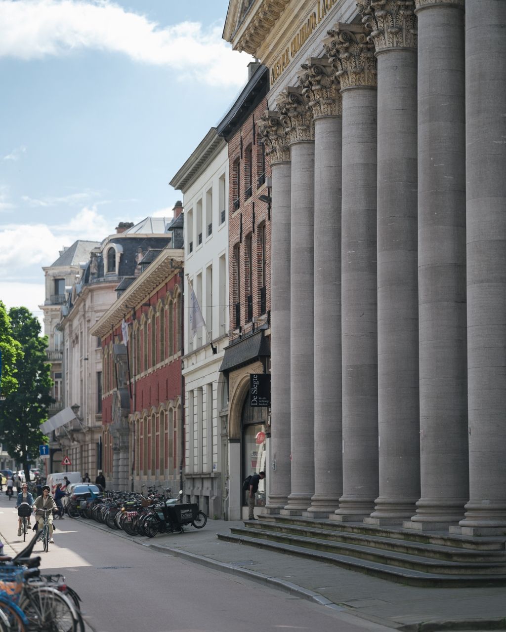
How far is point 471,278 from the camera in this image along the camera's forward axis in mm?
18781

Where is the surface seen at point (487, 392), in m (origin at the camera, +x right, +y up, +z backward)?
(3.76, -1.22, -18.39)

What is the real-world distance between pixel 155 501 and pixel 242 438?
410cm

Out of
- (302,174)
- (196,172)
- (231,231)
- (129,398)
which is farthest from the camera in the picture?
(129,398)

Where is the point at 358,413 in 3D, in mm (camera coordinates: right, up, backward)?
(2252, -2073, -24438)

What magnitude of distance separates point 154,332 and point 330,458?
34293mm

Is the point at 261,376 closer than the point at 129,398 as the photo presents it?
Yes

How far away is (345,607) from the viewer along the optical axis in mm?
15797

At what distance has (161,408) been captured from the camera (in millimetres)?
57438

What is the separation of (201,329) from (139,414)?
56.7 feet

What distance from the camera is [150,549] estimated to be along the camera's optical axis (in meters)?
31.0

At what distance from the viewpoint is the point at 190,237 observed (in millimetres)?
51656

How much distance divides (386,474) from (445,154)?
20.3 feet

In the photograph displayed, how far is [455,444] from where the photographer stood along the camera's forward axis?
2016 centimetres

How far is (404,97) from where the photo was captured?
22891 millimetres

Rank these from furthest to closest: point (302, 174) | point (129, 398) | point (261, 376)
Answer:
point (129, 398)
point (261, 376)
point (302, 174)

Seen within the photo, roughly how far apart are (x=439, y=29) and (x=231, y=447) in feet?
77.3

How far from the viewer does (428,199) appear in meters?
20.6

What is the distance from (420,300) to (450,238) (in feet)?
4.05

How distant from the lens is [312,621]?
575 inches

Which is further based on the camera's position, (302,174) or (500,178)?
(302,174)

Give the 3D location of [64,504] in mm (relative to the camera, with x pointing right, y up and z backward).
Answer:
(-9346, -9346, -57031)

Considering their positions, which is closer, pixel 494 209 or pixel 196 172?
pixel 494 209
